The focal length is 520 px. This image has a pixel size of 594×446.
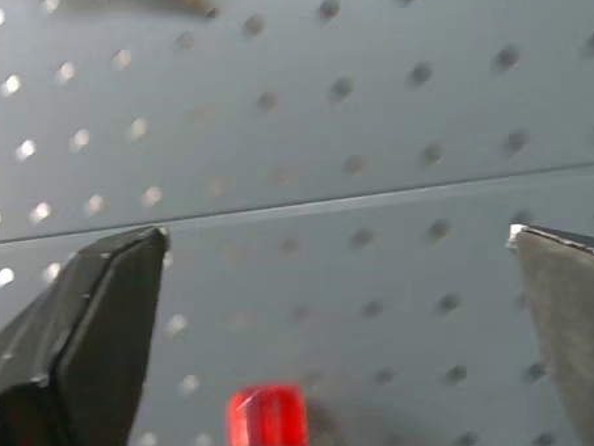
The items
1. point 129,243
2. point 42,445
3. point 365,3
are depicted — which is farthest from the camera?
point 365,3

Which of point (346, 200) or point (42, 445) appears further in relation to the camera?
point (346, 200)

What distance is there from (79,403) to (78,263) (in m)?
0.021

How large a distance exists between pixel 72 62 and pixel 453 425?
0.180 metres

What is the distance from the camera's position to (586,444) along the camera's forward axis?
3.17 inches

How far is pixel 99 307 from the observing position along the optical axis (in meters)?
0.073

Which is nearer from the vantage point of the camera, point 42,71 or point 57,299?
point 57,299

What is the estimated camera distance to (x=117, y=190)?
7.15 inches

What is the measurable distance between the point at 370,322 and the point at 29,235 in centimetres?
12.7

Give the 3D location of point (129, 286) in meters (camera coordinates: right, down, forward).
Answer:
(-0.027, 0.010, 0.083)

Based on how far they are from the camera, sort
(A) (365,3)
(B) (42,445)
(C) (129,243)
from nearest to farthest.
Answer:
(B) (42,445), (C) (129,243), (A) (365,3)

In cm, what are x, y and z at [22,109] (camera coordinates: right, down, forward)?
(-9.7, -4.0, 18.0)

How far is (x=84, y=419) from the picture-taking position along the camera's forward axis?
0.226ft

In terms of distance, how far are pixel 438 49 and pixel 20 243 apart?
161 millimetres

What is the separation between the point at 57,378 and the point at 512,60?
5.94 inches

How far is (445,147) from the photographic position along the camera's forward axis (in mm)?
165

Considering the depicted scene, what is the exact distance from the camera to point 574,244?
86 mm

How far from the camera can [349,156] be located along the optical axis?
16.9 cm

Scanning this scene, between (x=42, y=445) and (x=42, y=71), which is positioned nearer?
(x=42, y=445)

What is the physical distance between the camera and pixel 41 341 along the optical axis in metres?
0.066

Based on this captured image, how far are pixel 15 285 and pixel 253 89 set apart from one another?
11.5 cm

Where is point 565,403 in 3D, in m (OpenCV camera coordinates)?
(0.045, 0.030, 0.087)

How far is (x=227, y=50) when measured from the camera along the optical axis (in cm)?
16.7
